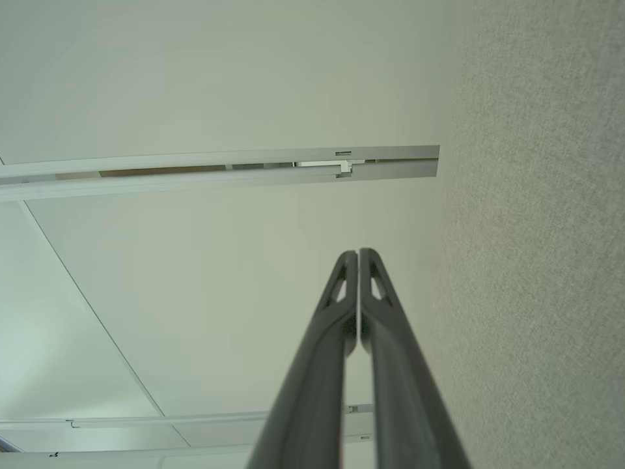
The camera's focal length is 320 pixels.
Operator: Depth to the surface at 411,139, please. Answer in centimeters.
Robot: 69.2 cm
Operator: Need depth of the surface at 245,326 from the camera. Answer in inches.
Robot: 40.7 in
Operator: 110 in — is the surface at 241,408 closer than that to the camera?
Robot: yes
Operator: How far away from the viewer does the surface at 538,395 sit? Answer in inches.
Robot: 7.8 in
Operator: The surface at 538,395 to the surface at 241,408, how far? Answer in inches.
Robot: 51.2 in
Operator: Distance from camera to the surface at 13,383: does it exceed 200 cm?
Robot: no
